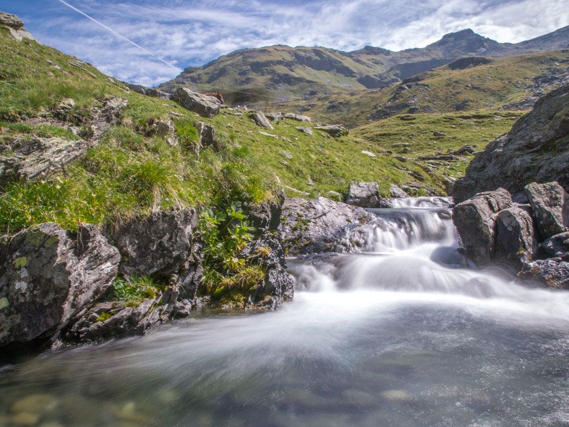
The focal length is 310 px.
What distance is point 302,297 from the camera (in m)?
10.4

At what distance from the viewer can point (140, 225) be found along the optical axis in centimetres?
752

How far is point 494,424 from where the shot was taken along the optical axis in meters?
4.18

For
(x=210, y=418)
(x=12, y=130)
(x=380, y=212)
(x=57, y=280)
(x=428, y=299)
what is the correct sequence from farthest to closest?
(x=380, y=212), (x=428, y=299), (x=12, y=130), (x=57, y=280), (x=210, y=418)

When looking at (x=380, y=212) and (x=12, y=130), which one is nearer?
(x=12, y=130)

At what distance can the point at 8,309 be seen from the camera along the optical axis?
5763mm

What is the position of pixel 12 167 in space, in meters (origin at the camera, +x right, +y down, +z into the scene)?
(-5.69, -0.96, 6.70)

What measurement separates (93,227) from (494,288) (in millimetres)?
11989

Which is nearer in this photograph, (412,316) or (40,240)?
(40,240)

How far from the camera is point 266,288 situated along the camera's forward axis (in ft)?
31.0

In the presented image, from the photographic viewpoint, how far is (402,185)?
2885cm

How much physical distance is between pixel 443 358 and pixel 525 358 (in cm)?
158

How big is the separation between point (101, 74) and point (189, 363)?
31.5 metres

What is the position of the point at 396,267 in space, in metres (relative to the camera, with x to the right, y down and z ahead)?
(4.50, 2.18, 12.51)

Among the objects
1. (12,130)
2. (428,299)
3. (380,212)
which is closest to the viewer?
(12,130)

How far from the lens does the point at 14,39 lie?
860 inches

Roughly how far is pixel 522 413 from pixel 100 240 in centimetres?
796

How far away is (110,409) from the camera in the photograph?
461cm

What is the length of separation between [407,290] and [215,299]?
682cm

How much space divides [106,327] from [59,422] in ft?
8.39

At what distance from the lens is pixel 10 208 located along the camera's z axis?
624cm

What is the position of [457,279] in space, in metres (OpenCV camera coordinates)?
(6.33, 2.41, 11.32)

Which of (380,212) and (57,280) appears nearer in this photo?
(57,280)
